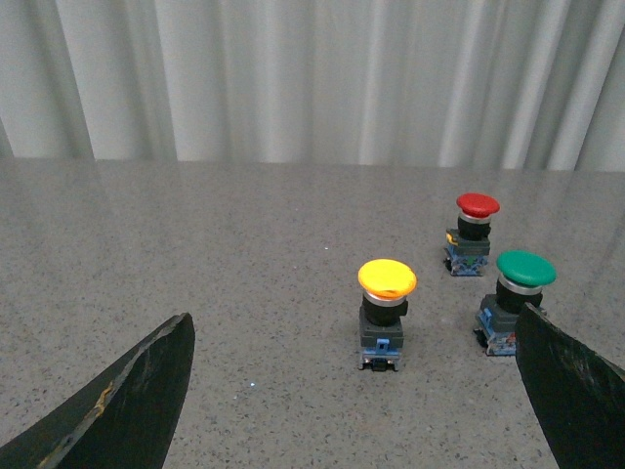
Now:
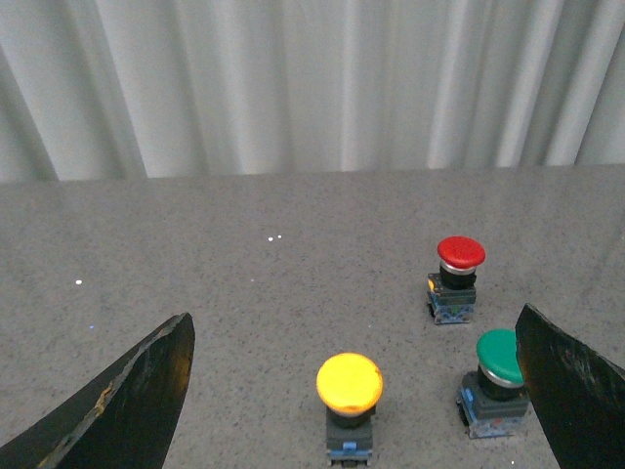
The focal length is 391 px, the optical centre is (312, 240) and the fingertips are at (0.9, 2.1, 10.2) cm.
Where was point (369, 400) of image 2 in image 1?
[406, 287]
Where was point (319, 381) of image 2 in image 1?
[361, 274]
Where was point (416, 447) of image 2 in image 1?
[439, 360]
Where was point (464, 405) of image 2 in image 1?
[482, 327]
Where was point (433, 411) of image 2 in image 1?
[452, 336]
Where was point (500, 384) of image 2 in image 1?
[518, 292]
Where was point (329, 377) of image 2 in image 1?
[369, 272]
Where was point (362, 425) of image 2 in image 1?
[395, 324]
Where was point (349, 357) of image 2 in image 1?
[386, 261]
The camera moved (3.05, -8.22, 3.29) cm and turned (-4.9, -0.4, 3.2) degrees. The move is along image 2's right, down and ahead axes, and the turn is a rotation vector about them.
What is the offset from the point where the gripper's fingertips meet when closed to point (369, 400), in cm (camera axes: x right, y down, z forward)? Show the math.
In image 1: (406, 287)
Lens distortion: small
Corrected for the turn = (406, 287) rotated by (4.9, 0.4, -3.2) degrees = (410, 248)
Disparity in y = 248 − 400 = -152 px
Pixels from centre = 248 − 240 = 8 px
Depth = (focal length × move down − pixels from centre × move ahead) / disparity = (391 × (-8.22) − 8 × 3.29) / (-152) = (-3214.02 − 26.32) / (-152) = -3240.34 / (-152) = 21.3 cm
Right of the camera = (x − centre x) × depth / focal length = (369 − 312) × 21.3 / 391 = 3.1 cm
Down from the camera = (y − centre y) × depth / focal length = (400 − 240) × 21.3 / 391 = 8.7 cm
Offset = (right, down, depth) − fingertips = (3.1, 8.7, 21.3) − (0.9, 2.1, 10.2) = (2.2, 6.6, 11.1) cm
Would the fingertips close on that exact spot? no
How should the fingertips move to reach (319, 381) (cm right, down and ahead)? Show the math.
In image 1: (361, 274)
Lens distortion: small
Corrected for the turn = (361, 274) rotated by (4.9, 0.4, -3.2) degrees = (364, 238)
Disparity in y = 238 − 381 = -143 px
Pixels from centre = 238 − 240 = -2 px
Depth = (focal length × move down − pixels from centre × move ahead) / disparity = (391 × (-8.22) − (-2) × 3.29) / (-143) = (-3214.02 − (-6.58)) / (-143) = -3207.44 / (-143) = 22.4 cm
Right of the camera = (x − centre x) × depth / focal length = (319 − 312) × 22.4 / 391 = 0.4 cm
Down from the camera = (y − centre y) × depth / focal length = (381 − 240) × 22.4 / 391 = 8.1 cm
Offset = (right, down, depth) − fingertips = (0.4, 8.1, 22.4) − (0.9, 2.1, 10.2) = (-0.5, 6.0, 12.2) cm
Would the fingertips close on that exact spot? no
